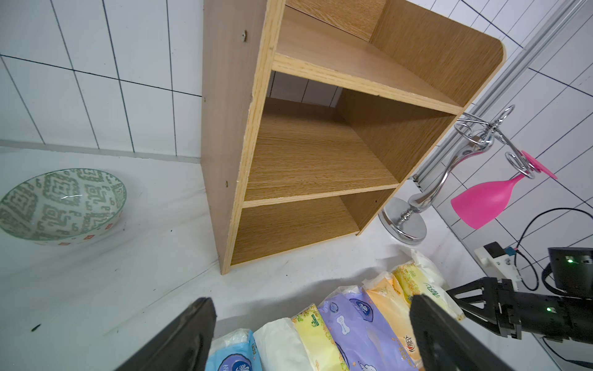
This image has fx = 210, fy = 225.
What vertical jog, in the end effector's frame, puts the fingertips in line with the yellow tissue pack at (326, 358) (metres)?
down by 0.221 m
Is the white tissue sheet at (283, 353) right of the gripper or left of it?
left
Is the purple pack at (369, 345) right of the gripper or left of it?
right
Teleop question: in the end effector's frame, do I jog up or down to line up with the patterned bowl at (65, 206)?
down
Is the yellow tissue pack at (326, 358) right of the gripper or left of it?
right
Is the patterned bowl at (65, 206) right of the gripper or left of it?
left
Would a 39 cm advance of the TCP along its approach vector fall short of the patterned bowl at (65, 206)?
no
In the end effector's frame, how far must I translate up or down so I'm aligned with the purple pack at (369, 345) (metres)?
down by 0.230 m
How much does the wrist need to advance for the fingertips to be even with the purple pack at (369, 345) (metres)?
0.103 m
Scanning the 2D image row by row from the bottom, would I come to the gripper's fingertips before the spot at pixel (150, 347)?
no
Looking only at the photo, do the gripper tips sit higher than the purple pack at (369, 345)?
yes
